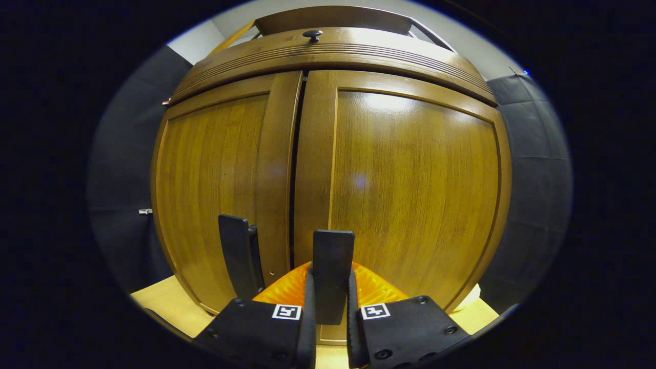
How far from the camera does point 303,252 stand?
0.523 feet

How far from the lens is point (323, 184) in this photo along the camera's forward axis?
15.4 centimetres

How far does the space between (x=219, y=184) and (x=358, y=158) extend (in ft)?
0.544

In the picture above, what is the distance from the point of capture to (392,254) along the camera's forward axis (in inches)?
6.29

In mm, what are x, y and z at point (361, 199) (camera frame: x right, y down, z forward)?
(31, 12, 158)

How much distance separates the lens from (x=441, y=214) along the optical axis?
15.3cm

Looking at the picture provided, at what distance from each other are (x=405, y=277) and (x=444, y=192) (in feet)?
0.407

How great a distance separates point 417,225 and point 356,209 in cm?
7.2

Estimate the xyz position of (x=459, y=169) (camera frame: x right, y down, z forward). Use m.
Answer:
(0.151, -0.024, 0.147)

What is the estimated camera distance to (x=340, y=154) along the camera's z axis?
155 millimetres

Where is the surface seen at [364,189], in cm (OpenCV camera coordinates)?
(3.4, 0.1, 15.7)

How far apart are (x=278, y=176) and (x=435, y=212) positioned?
0.174 meters

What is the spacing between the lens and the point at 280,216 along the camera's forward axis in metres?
0.163

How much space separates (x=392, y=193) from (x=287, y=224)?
0.112 m

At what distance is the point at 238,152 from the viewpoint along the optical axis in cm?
16.5

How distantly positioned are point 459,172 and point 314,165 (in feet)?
0.544

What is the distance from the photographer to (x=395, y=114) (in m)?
0.149

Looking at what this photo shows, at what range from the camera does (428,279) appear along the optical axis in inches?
6.28
